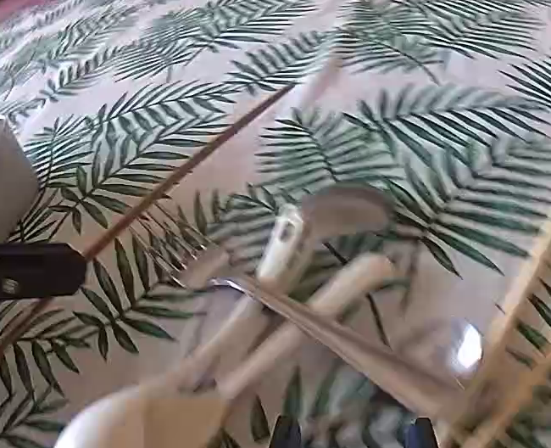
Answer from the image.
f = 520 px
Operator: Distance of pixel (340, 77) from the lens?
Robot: 35.5 cm
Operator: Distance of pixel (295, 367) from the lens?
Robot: 19.9 cm
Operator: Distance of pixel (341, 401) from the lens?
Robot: 18.4 cm
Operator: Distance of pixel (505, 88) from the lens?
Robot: 31.9 cm
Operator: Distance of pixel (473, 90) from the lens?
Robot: 32.1 cm
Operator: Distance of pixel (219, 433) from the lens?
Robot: 18.3 cm
